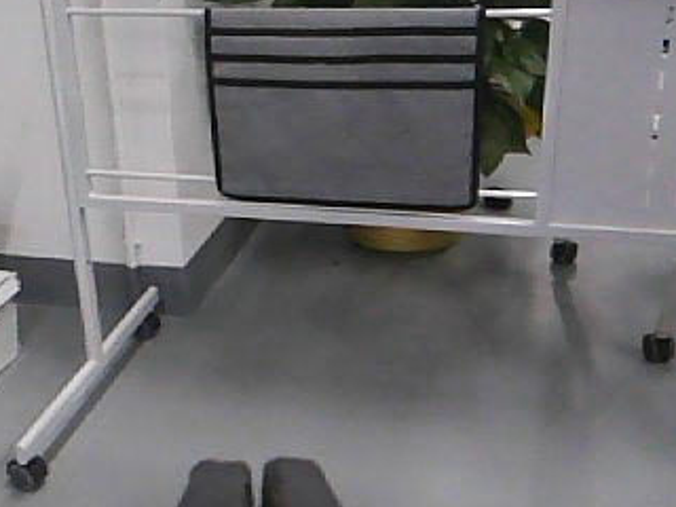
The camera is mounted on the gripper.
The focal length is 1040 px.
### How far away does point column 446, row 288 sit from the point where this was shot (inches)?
Its depth is about 90.2 inches.

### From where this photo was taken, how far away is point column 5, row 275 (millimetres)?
Its depth is about 1979 millimetres.

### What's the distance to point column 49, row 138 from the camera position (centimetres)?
It's 205.8 centimetres away.

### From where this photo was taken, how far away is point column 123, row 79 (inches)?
Roughly 77.1 inches.

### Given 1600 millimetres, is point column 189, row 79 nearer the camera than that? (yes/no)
No

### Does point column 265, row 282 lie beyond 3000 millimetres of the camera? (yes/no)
No

